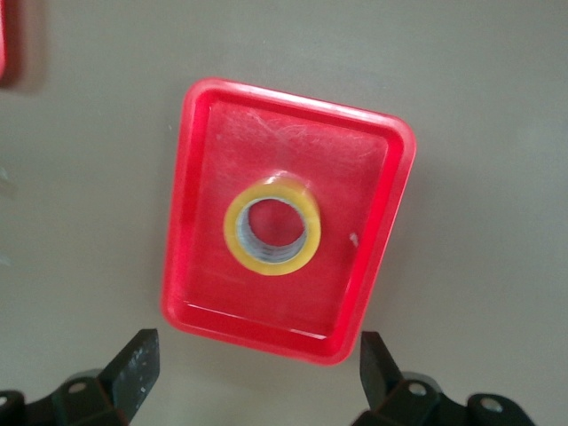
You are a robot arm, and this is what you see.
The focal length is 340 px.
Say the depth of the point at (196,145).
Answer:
16.2 in
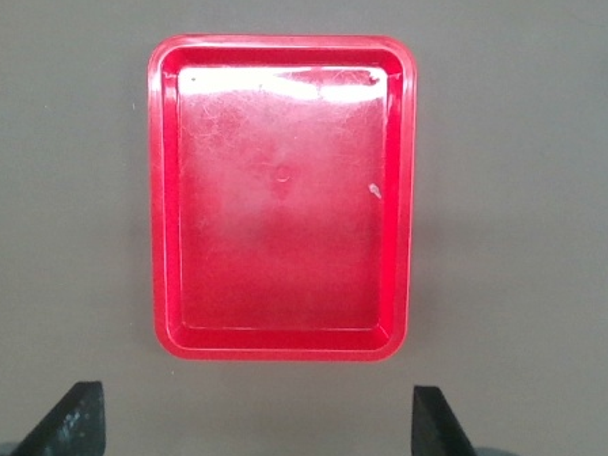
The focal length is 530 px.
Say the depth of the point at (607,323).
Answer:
23.1 in
